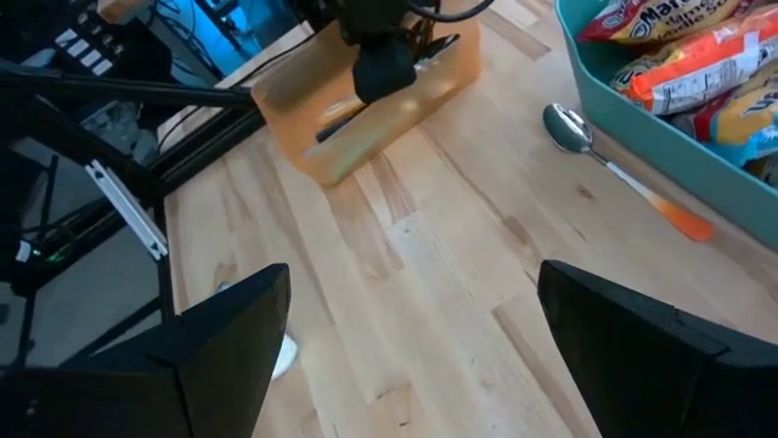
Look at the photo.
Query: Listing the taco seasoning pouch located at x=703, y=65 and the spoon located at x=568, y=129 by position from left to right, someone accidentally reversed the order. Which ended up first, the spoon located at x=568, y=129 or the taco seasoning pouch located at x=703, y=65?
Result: the taco seasoning pouch
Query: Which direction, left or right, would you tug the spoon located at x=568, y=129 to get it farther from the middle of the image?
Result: right
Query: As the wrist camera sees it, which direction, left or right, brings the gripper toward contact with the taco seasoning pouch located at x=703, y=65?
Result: right
